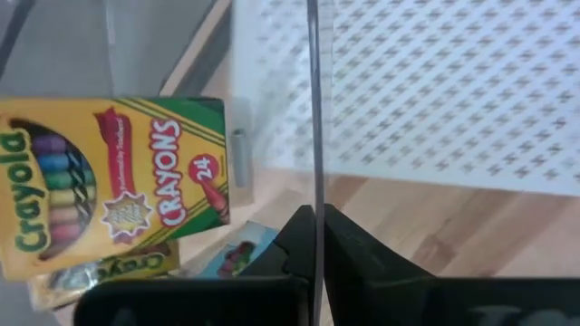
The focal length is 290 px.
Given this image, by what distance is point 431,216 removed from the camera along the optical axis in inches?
12.99

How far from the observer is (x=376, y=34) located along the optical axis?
321 mm

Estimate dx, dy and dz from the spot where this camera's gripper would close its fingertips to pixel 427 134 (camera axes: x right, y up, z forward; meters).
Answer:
(0.139, 0.053, 0.212)

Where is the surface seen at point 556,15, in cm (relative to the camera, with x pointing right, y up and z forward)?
(25.8, 14.6, 28.3)

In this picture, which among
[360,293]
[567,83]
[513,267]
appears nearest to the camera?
[360,293]

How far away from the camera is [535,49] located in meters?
0.29

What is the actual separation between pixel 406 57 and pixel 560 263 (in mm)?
273

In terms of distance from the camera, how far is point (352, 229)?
8.3 centimetres

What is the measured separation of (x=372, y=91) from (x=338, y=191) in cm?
12.1

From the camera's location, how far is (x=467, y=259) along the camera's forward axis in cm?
32.7

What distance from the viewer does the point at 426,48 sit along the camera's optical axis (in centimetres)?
31.2

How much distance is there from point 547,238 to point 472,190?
0.09 meters

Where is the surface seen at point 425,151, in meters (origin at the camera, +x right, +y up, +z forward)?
(0.148, 0.016, 0.324)

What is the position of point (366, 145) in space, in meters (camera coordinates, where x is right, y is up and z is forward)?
(0.086, 0.023, 0.337)

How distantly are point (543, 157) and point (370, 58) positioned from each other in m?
0.21

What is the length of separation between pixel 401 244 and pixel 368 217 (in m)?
0.05

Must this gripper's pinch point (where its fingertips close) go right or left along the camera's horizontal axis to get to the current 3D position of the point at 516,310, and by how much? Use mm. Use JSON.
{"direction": "right", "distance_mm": 18}

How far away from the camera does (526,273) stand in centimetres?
31.6

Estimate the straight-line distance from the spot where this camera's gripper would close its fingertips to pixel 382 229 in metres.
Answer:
0.26

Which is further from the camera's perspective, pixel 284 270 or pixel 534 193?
pixel 534 193

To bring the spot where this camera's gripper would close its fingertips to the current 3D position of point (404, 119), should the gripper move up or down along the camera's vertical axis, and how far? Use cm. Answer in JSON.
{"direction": "up", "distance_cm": 7.1}

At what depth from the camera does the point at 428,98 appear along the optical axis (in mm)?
317

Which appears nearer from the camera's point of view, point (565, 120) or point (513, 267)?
point (565, 120)

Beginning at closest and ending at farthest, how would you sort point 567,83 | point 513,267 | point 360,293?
point 360,293 < point 567,83 < point 513,267

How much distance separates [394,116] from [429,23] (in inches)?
4.05

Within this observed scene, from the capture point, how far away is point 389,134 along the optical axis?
33.0cm

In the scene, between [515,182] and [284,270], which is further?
[515,182]
